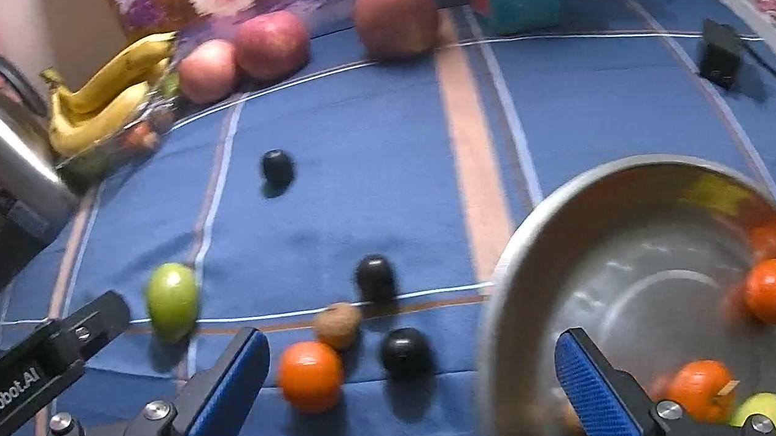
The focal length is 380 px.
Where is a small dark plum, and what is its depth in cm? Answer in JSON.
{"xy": [405, 350], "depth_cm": 17.0}
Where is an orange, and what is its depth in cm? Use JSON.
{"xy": [310, 369], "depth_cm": 16.4}
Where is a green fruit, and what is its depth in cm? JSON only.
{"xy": [170, 292], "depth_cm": 20.2}
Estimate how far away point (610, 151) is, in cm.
22.6
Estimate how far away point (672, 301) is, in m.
0.171
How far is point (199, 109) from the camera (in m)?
0.347
